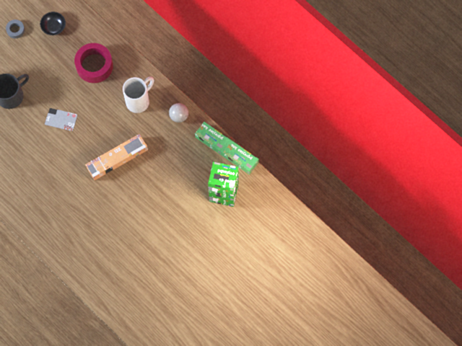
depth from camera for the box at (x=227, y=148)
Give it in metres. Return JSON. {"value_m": 3.8}
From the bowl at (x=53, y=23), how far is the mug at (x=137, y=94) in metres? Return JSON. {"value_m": 0.3}
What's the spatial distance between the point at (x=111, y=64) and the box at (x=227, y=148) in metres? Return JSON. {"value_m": 0.4}
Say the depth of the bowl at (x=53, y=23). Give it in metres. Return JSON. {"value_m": 3.9}
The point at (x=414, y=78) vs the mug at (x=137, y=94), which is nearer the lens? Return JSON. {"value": "mug at (x=137, y=94)"}
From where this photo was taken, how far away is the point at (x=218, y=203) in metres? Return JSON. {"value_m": 3.8}
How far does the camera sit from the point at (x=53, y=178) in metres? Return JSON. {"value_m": 3.8}
